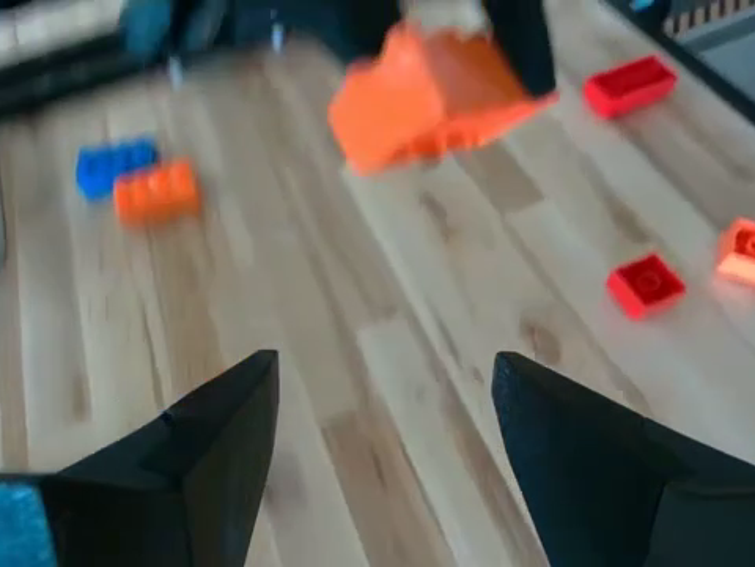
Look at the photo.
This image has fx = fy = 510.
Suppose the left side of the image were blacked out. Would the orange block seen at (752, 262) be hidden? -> no
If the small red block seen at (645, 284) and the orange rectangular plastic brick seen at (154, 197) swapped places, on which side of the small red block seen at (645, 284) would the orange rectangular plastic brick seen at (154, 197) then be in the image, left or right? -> right
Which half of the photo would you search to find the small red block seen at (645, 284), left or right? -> right
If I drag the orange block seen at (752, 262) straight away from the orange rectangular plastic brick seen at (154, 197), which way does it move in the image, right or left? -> right
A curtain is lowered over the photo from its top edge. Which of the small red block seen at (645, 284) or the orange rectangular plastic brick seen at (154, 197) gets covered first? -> the orange rectangular plastic brick
